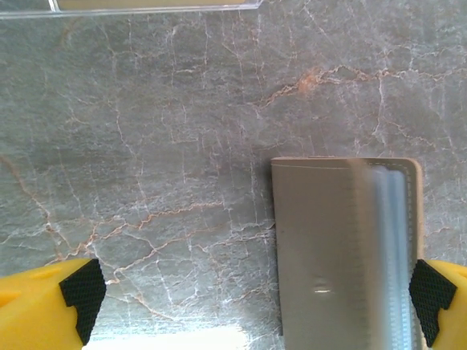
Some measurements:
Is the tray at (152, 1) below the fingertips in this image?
No.
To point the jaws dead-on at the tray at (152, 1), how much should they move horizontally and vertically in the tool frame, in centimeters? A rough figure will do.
The gripper should go 5 centimeters to the left and 7 centimeters up.
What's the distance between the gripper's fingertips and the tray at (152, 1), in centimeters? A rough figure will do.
It's 13 centimeters.
